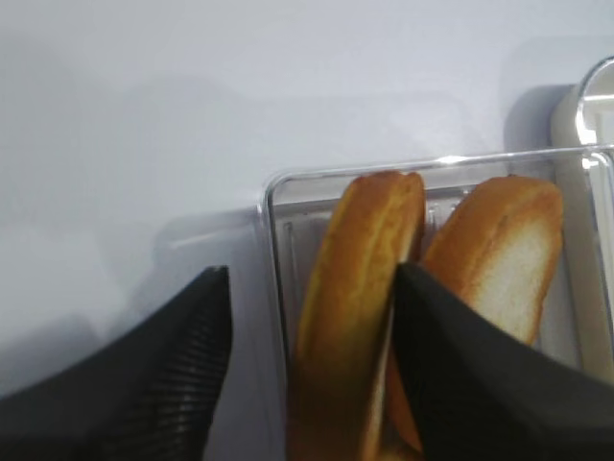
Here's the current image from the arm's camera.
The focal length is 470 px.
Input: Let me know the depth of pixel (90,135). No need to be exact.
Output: 17 centimetres
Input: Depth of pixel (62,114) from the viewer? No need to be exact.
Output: 17 centimetres
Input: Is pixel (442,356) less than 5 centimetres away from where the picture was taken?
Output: no
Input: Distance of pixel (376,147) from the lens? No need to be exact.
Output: 20 centimetres
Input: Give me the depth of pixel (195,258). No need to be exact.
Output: 18 centimetres
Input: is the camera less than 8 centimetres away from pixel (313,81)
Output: no
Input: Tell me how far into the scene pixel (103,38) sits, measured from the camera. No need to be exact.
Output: 18 centimetres
